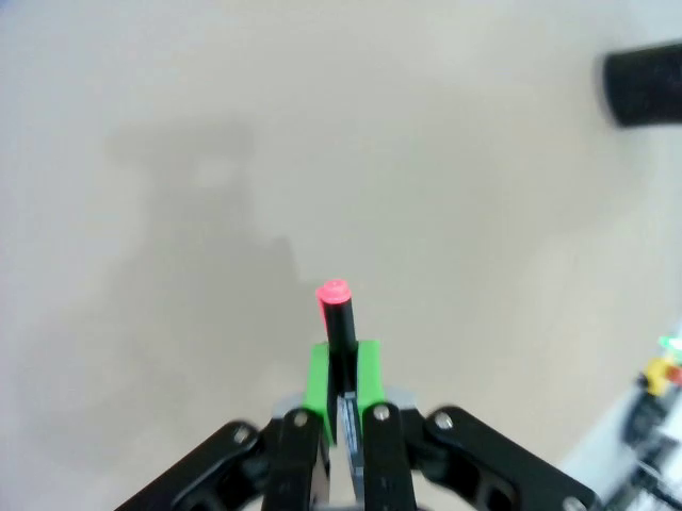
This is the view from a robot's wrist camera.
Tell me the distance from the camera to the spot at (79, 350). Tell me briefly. Around 18.7 cm.
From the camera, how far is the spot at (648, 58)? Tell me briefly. Maybe 21.8 cm.
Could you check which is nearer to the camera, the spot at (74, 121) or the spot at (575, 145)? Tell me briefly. The spot at (74, 121), by the look of it.
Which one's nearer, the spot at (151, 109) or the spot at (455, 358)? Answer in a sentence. The spot at (151, 109) is the nearer one.
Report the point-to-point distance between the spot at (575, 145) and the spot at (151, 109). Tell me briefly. Just about 30.8 cm.
